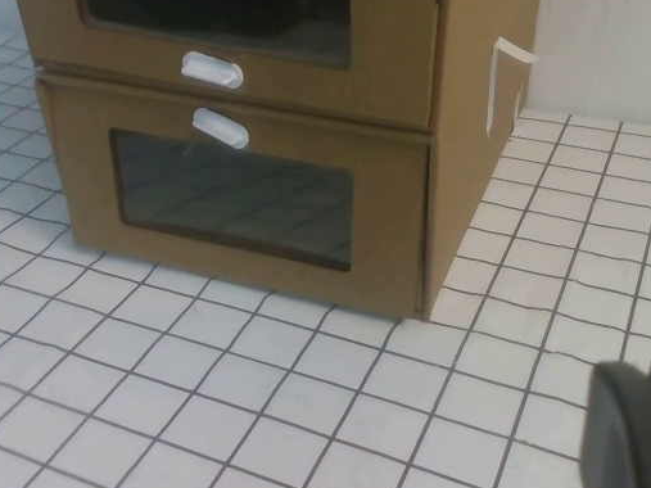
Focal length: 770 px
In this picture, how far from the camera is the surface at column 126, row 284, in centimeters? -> 57.6 cm
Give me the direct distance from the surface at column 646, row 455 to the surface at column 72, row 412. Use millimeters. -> 445 mm
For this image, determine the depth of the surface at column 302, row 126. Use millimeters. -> 469 mm
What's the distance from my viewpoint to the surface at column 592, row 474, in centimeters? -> 10.8 cm
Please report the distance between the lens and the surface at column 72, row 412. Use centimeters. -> 47.5 cm
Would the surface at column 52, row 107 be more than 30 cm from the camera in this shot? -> yes
